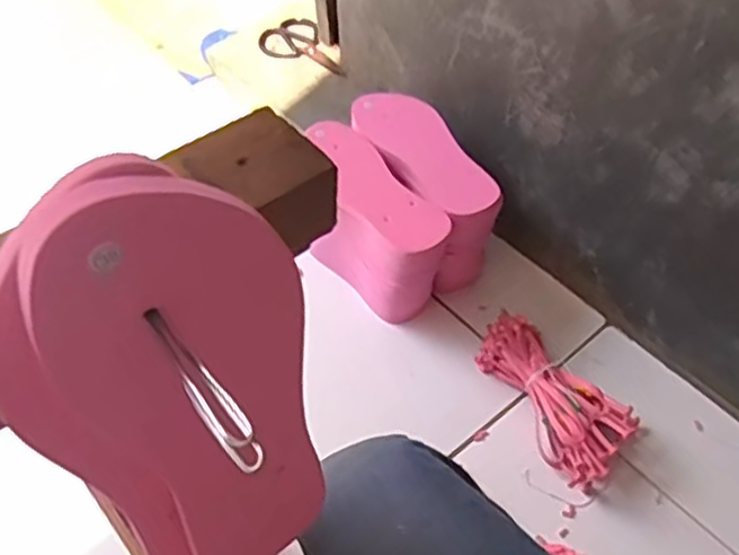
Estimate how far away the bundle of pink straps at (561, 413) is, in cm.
85.2
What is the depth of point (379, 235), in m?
0.895
